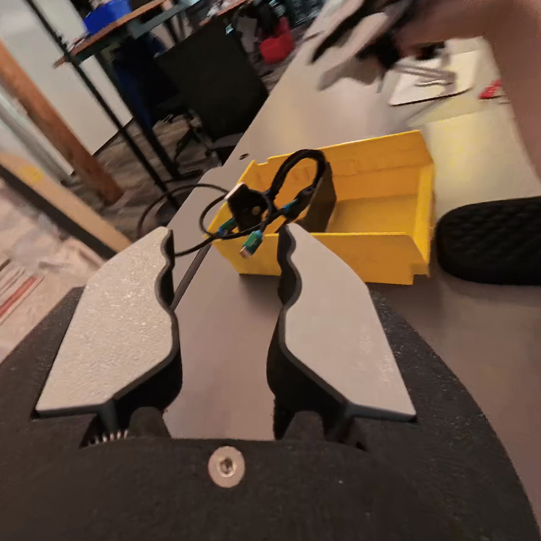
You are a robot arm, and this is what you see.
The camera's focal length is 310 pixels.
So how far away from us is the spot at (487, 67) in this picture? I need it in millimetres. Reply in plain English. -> The camera sees the spot at (487, 67) at a depth of 769 mm.
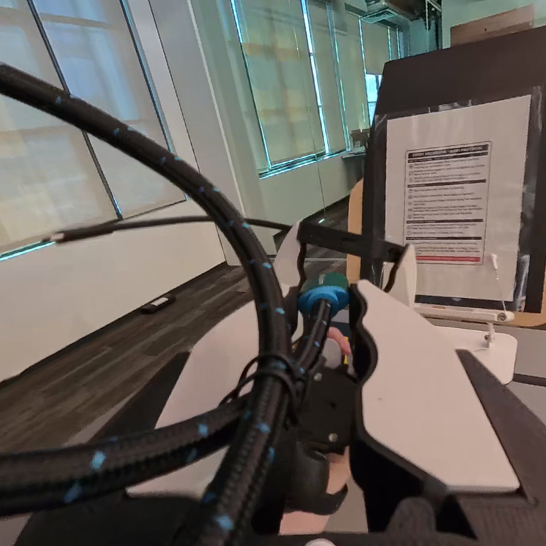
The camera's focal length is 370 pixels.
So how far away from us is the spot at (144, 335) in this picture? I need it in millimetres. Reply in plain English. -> The camera sees the spot at (144, 335) at a depth of 2868 mm.
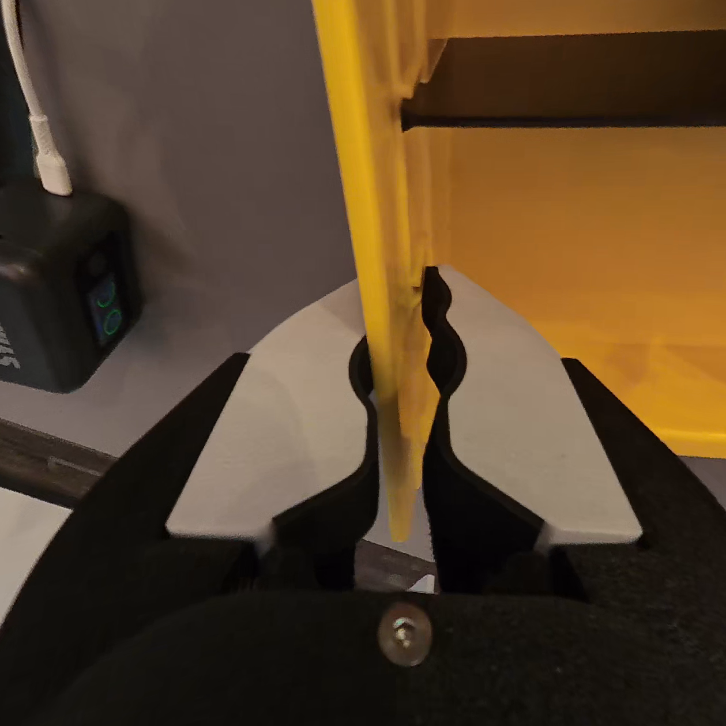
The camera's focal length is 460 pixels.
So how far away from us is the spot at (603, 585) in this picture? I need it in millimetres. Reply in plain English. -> The camera sees the spot at (603, 585) at a depth of 58 mm.
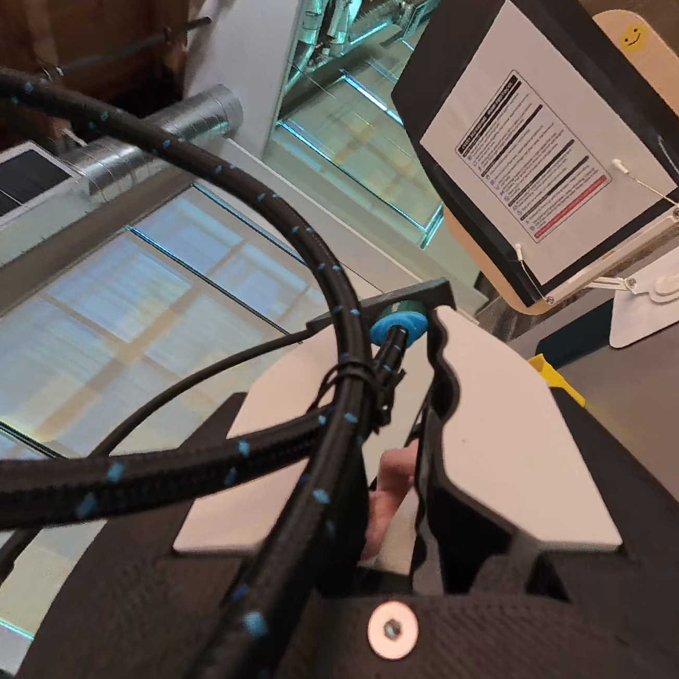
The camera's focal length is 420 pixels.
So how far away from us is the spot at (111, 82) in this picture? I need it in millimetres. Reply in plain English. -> The camera sees the spot at (111, 82) at a depth of 3411 mm.
